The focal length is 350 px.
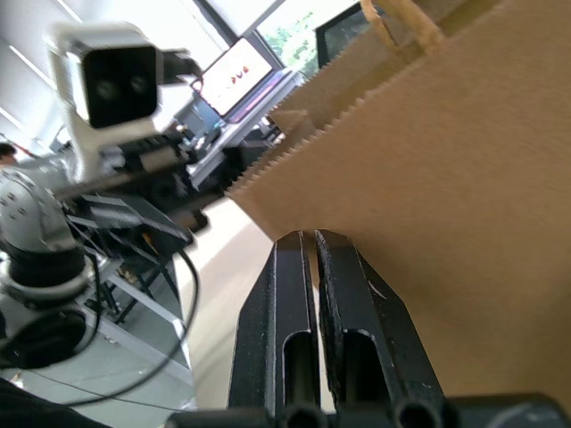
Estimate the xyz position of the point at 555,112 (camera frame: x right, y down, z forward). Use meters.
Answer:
(0.053, -0.020, 0.067)

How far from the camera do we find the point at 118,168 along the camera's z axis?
0.166m

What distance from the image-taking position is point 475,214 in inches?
3.28

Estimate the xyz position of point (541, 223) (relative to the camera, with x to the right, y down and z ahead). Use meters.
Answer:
(0.060, 0.002, 0.079)

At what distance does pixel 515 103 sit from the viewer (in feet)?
0.224

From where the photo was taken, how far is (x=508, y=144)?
0.241 ft

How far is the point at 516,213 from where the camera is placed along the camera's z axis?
0.263 feet

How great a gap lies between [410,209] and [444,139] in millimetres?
19

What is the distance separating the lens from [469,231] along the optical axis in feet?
0.281

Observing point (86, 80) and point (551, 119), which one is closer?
point (551, 119)

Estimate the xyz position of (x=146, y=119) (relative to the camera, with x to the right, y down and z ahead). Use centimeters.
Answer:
(-7.0, -5.0, 18.2)

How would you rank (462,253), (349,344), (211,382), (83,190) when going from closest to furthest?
(349,344), (462,253), (83,190), (211,382)

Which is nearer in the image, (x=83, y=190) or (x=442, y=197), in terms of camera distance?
(x=442, y=197)

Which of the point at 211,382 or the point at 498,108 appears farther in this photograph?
the point at 211,382

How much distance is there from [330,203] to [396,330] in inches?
1.55

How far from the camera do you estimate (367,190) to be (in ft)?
0.291

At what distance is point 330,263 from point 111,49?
0.140 m

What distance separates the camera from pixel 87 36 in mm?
150

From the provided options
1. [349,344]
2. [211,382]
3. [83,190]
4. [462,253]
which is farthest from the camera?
[211,382]

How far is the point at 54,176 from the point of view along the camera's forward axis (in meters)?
0.230

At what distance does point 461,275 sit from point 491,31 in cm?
5.8

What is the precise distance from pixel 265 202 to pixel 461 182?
0.049 m

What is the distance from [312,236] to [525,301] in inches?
2.23
